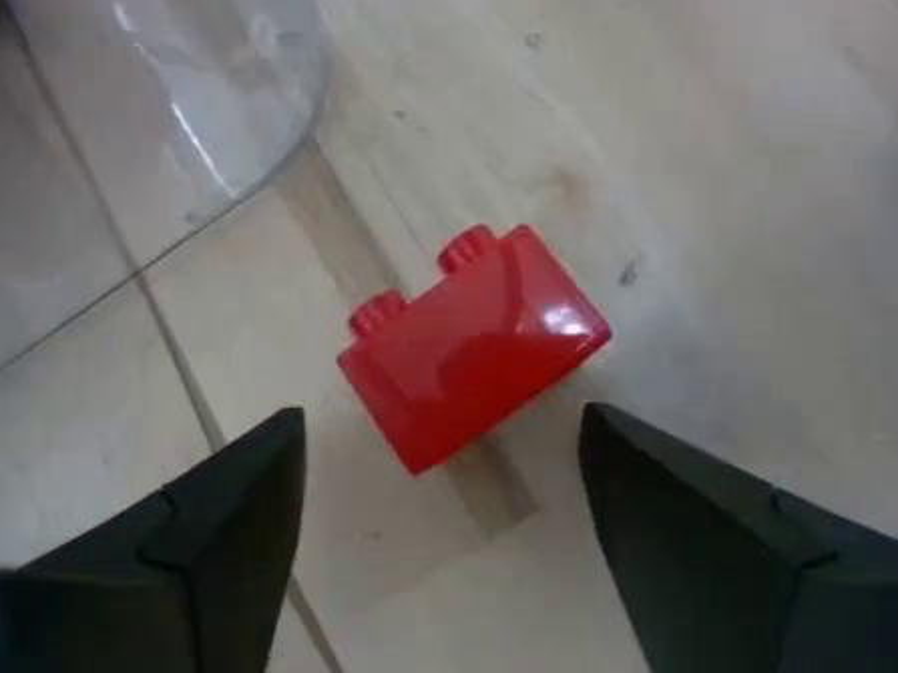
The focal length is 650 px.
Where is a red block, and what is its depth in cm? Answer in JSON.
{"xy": [457, 352], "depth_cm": 8.5}
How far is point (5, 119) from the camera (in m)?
0.14
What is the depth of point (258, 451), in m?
0.09
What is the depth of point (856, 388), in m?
0.10
